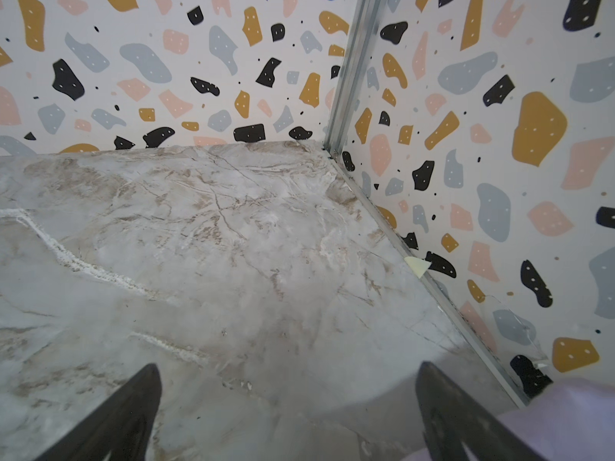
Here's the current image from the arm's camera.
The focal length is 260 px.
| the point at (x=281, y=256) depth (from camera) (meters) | 0.291 |
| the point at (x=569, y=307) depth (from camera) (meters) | 0.257 |
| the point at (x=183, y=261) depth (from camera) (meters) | 0.259 |
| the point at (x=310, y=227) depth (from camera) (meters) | 0.330 |
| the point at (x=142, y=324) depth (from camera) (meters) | 0.211 |
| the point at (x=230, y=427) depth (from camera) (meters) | 0.181 |
